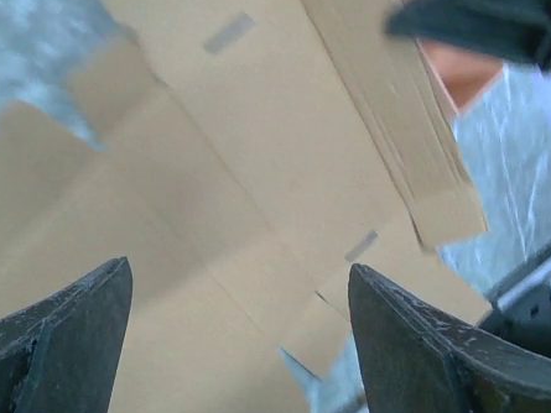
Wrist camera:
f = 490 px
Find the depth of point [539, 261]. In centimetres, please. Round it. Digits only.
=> 52
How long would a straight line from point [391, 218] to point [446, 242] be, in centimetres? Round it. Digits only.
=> 4
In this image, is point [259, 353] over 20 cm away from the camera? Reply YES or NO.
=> YES
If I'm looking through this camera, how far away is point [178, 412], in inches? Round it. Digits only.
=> 11
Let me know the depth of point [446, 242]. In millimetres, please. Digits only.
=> 358
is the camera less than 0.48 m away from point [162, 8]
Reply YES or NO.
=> YES
